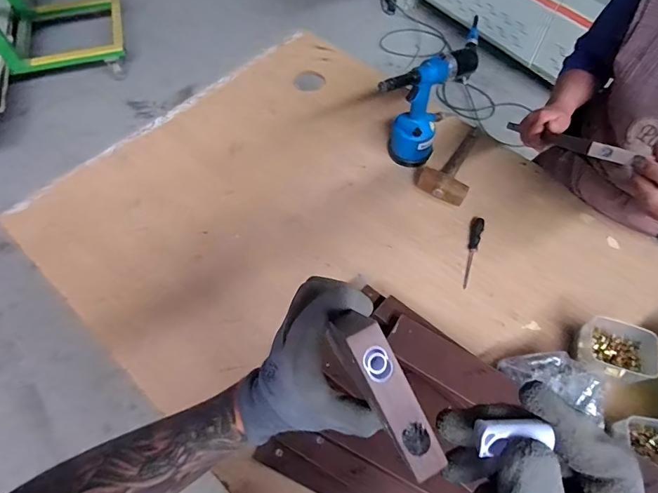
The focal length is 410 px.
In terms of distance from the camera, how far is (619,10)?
2.510 ft

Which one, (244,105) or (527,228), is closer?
(527,228)

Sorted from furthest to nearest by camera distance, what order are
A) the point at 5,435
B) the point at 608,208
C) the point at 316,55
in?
the point at 5,435, the point at 316,55, the point at 608,208

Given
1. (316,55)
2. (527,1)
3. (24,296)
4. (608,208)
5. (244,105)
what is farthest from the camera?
(527,1)

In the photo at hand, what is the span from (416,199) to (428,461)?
88.2cm

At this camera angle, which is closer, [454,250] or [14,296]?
[454,250]

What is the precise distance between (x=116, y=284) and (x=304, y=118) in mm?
648

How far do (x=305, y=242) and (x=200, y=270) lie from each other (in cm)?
24.0

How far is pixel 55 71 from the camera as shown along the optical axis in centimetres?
237.9

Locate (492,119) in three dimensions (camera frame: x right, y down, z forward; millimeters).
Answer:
(935, -727, 2291)

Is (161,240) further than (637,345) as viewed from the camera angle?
Yes

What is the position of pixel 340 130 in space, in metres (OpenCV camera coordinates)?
(0.035, -0.328, 1.160)

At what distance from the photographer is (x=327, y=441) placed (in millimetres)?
727

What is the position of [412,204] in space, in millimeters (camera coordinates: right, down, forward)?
(212, -107, 1029)

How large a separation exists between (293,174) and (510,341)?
2.110 feet

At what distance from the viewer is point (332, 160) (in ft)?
3.585

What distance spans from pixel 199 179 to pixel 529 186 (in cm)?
86.2

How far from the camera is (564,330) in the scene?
866 mm

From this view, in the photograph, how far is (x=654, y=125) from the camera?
708 millimetres

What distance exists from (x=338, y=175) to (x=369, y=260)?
25.1 cm

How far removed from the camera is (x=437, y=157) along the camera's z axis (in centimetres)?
115.5

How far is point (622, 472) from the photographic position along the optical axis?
178 millimetres

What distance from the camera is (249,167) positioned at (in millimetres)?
1062
